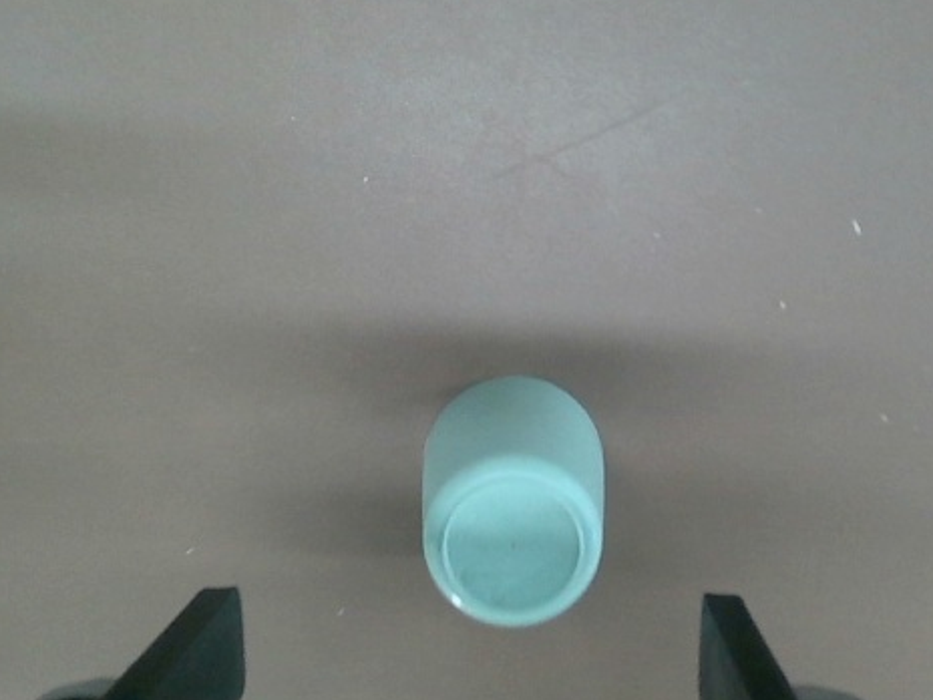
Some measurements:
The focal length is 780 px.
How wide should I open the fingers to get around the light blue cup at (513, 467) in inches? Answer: roughly 2.3 inches
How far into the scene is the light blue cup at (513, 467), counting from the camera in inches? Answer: roughly 9.4 inches
